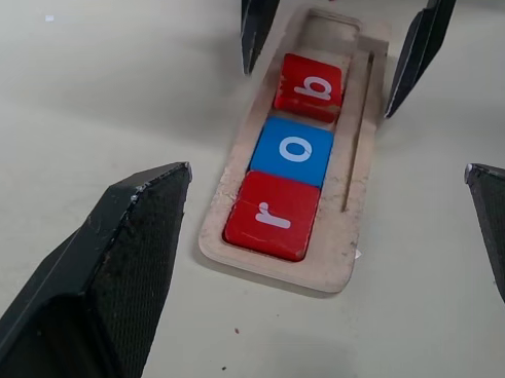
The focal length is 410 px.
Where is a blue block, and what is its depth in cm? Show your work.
Position in the image: (293, 151)
Endpoints: (258, 141), (328, 160)
Apparent size = √((328 - 258)² + (160 - 141)²) = 73 px
Physical size ≈ 2.9 cm
Distance = focal length · physical size / apparent size = 410 · 2.9 / 73 = 16.3 cm
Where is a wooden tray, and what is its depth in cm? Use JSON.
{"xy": [323, 36], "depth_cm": 22.3}
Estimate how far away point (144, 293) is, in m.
0.074
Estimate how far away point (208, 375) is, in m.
0.124
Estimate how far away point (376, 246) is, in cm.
15.5
